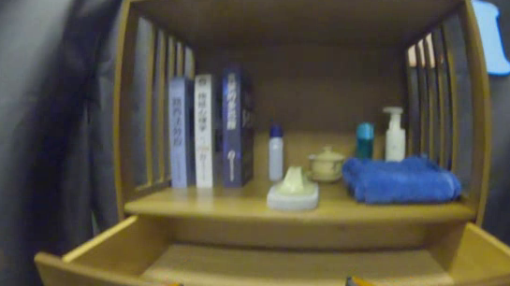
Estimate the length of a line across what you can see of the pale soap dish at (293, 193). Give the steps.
Actual size: about 7.1 cm
Opposite edges: (269, 188), (318, 188)
Size in the image = 318 - 269 = 49 px
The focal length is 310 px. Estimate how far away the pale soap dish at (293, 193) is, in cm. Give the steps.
Depth = focal length * actual size / size in the image = 310 * 7.1 / 49 = 44.9 cm
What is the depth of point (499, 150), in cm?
71.7
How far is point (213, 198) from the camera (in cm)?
50.7
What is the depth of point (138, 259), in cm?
42.6
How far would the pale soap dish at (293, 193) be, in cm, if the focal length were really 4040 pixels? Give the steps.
Depth = focal length * actual size / size in the image = 4040 * 7.1 / 49 = 585.4 cm
